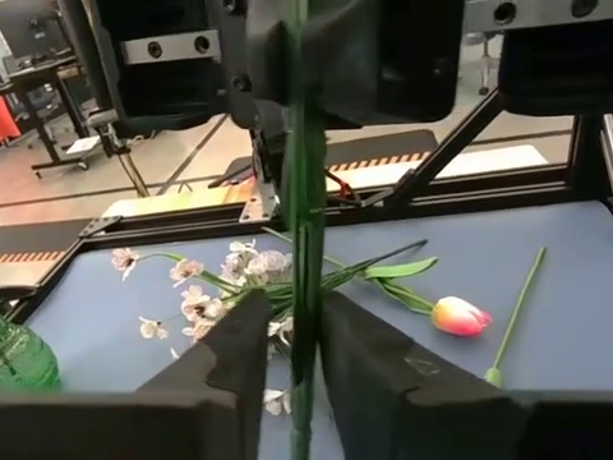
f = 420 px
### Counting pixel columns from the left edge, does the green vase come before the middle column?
yes

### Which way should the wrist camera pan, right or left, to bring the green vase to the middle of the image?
left

